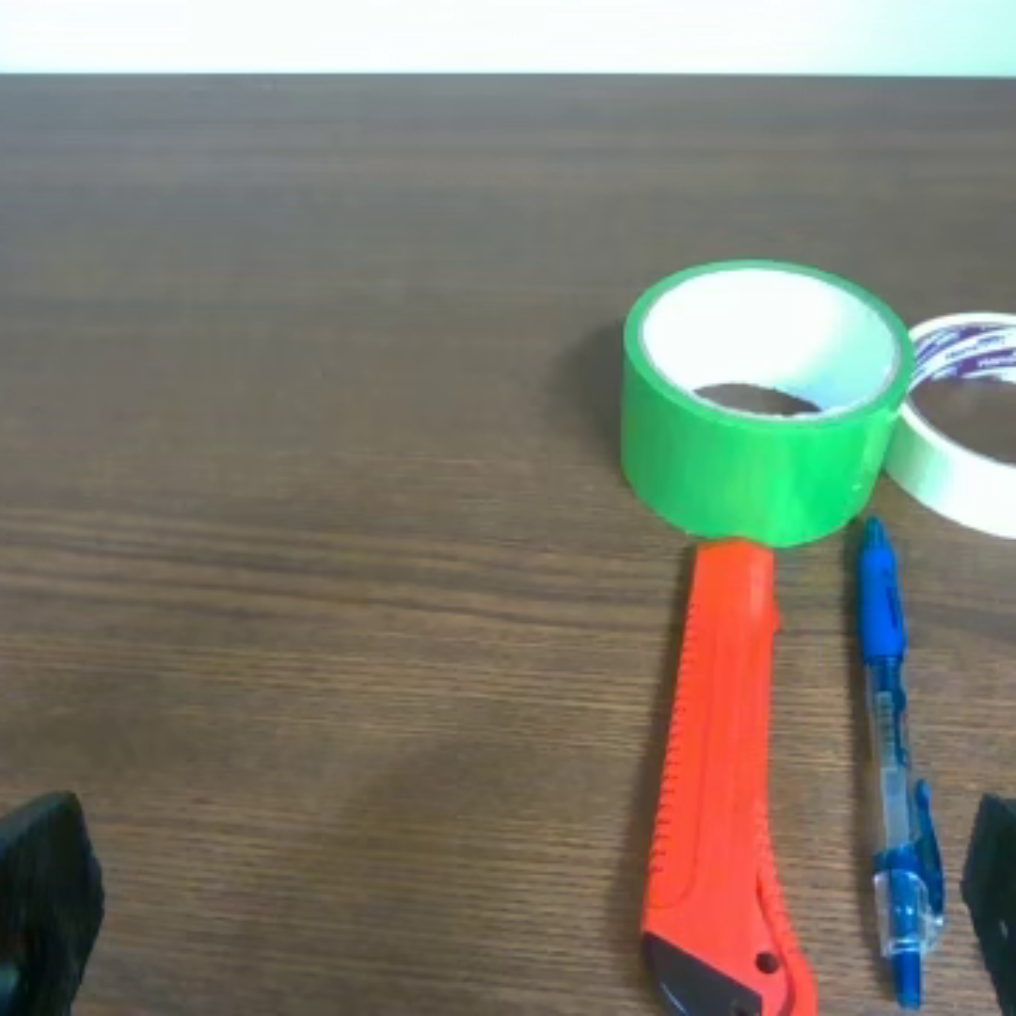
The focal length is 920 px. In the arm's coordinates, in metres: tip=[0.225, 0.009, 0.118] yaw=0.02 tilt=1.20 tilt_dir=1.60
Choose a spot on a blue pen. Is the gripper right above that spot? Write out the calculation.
Blue pen: at (907, 859)
Spot straight below the gripper: below the image
Offset right in the image ~ 0.084 m
Offset up in the image ~ 0.049 m
Image right, in the arm's axes = (cos(yaw), sin(yaw)) = (cos(0.02), sin(0.02)) = (1.000, 0.020)
Image up, in the arm's axes = (-sin(yaw), cos(yaw)) = (-0.020, 1.000)
Move = offset right * image right + offset up * image up = 0.084 * (1.000, 0.020) + 0.049 * (-0.020, 1.000) = (0.083, 0.051) m
Target = tip + move = (0.225, 0.009) + (0.083, 0.051) = (0.308, 0.060) m
Length of the move = sqrt(0.083**2 + 0.051**2) = 0.097 m
Lined up (within 0.02 m)? 0.097 >= 0.02, so no
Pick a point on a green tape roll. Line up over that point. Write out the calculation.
Green tape roll: at (763, 478)
Spot straight below the gripper: below the image
Offset right in the image ~ 0.063 m
Offset up in the image ~ 0.154 m
Image right, in the arm's axes = (cos(yaw), sin(yaw)) = (cos(0.02), sin(0.02)) = (1.000, 0.020)
Image up, in the arm's axes = (-sin(yaw), cos(yaw)) = (-0.020, 1.000)
Move = offset right * image right + offset up * image up = 0.063 * (1.000, 0.020) + 0.154 * (-0.020, 1.000) = (0.060, 0.155) m
Target = tip + move = (0.225, 0.009) + (0.060, 0.155) = (0.285, 0.164) m
Length of the move = sqrt(0.060**2 + 0.155**2) = 0.166 m
Lined up before moving (within 0.02 m)? 0.166 >= 0.02, so no
